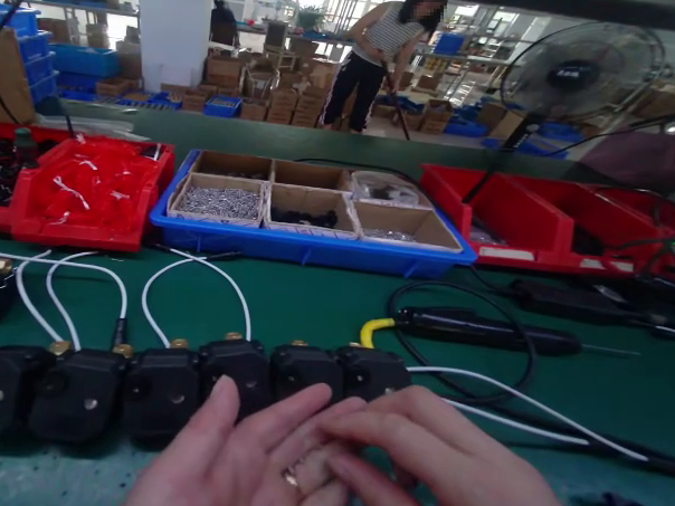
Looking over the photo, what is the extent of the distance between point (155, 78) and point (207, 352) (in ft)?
11.869

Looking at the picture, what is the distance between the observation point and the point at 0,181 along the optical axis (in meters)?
0.366

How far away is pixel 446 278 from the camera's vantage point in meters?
0.568

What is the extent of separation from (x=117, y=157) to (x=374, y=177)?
440mm

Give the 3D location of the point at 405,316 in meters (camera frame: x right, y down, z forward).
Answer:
(0.071, 0.094, 0.463)

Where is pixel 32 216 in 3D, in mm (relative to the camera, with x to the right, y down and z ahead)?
(-362, -53, 341)

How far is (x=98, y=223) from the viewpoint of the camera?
37.6 cm

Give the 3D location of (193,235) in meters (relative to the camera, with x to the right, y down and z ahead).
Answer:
(-0.189, -0.028, 0.437)

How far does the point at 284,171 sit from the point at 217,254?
0.271 meters

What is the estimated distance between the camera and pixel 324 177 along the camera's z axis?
2.191 ft

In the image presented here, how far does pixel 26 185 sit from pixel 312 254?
0.386m

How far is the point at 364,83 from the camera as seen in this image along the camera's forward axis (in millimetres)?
2512

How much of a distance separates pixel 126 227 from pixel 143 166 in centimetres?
14.3

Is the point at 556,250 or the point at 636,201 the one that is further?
the point at 636,201

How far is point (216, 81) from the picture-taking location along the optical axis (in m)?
2.965

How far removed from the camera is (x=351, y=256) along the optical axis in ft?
1.649

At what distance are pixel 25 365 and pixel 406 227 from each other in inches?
21.93

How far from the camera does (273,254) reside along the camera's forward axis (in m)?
0.481

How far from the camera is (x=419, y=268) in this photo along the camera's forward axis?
21.45 inches
